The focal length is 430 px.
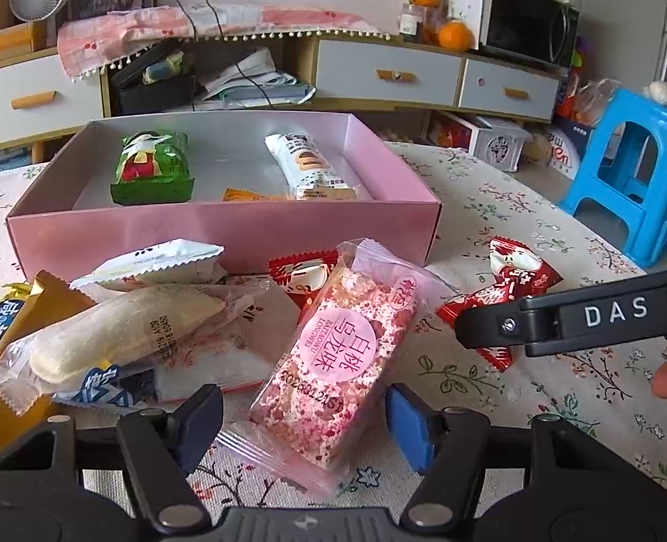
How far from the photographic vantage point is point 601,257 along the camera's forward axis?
0.301m

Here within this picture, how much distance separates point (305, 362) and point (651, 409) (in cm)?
19.6

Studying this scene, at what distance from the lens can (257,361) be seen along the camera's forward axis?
0.170 meters

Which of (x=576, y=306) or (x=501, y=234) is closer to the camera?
(x=576, y=306)

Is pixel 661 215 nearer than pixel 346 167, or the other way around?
pixel 346 167

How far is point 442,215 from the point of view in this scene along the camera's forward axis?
32.6 cm

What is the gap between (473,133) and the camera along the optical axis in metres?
1.273

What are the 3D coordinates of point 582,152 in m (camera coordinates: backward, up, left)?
(-1.389, 0.464, -0.966)

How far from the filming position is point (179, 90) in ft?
2.964

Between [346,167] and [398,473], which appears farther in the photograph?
[346,167]

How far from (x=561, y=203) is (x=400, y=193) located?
116.7 cm

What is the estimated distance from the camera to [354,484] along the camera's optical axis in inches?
5.45

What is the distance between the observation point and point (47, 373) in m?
0.111

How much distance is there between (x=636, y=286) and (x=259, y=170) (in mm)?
303

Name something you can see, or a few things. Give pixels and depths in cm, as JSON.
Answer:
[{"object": "red candy packet", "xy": [506, 288], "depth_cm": 20.3}, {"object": "white bar", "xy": [308, 166], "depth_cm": 30.2}, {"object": "green packet", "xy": [152, 166], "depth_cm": 25.1}, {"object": "pink speckled nougat packet", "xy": [337, 355], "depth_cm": 13.8}, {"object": "blue stool", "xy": [643, 169], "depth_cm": 120.1}, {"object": "cream cake", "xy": [120, 334], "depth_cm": 13.4}]

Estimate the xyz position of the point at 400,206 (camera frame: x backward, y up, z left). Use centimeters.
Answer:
(-23.1, 3.6, -3.7)

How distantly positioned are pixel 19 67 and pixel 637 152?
185.5 centimetres

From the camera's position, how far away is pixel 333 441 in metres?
0.126
